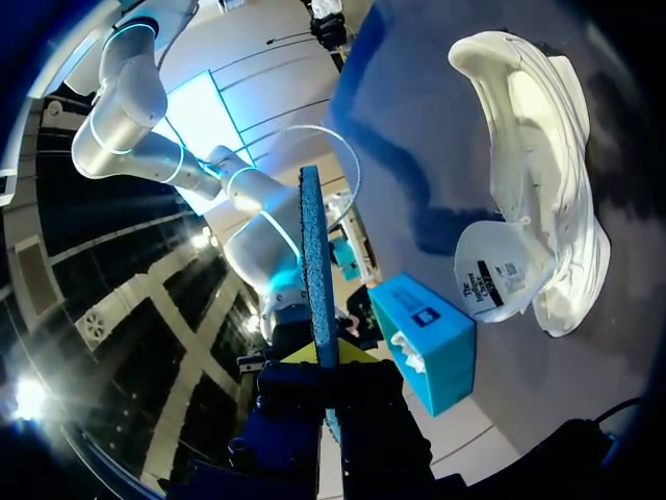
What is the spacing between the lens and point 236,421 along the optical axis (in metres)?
3.52

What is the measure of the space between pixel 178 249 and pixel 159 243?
568 millimetres

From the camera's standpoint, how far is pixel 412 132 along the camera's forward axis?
337 millimetres

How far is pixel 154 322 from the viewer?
2880 mm

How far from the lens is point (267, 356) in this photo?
178mm

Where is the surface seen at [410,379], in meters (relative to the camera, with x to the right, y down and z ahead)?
(0.265, 0.416, 0.617)

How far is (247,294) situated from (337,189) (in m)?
5.16

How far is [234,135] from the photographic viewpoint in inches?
51.77

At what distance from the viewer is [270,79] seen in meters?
1.52

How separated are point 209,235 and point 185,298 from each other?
2.08 m

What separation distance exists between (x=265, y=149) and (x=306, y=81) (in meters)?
0.80

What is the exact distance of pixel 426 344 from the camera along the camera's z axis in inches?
15.48

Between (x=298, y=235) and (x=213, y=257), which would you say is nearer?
(x=298, y=235)

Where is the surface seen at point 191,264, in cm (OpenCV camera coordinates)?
(-333.6, 21.3, 452.7)

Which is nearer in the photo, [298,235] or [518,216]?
[518,216]

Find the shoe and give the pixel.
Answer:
(540, 155)

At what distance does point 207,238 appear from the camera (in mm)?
5375

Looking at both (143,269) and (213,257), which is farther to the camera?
(213,257)
